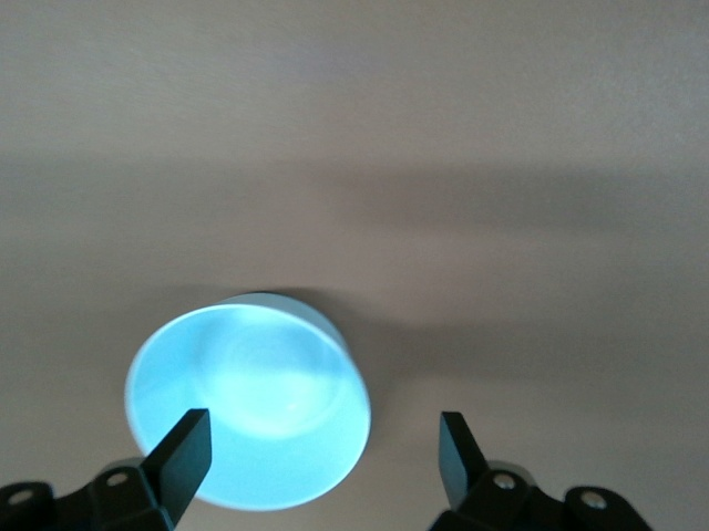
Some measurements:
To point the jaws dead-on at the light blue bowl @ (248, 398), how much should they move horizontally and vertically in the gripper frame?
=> It's 5.3 cm left and 2.8 cm down in the gripper's frame.
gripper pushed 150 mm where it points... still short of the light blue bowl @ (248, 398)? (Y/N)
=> N.
